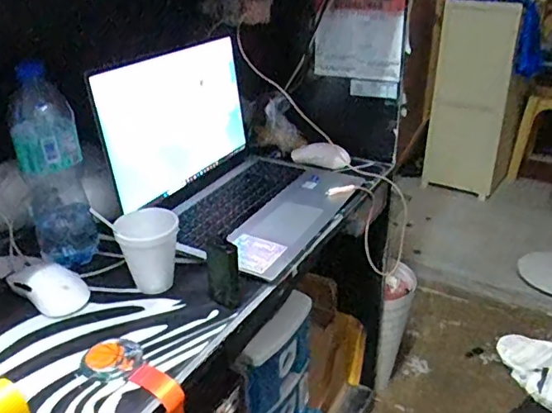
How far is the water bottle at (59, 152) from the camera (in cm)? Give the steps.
Edges: (29, 61), (71, 268)
Physical span: about 27.8 cm
Span in pixels = sqrt((71 - 29)^2 + (268 - 61)^2) = 211 px
Focal length: about 520 px
Depth = focal length * physical span / span in pixels = 520 * 27.8 / 211 = 68.5 cm
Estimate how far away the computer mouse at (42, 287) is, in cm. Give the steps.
Edges: (11, 289), (89, 289)
Physical span: about 9.8 cm
Span in pixels = 89 - 11 = 78 px
Depth = focal length * physical span / span in pixels = 520 * 9.8 / 78 = 65.3 cm
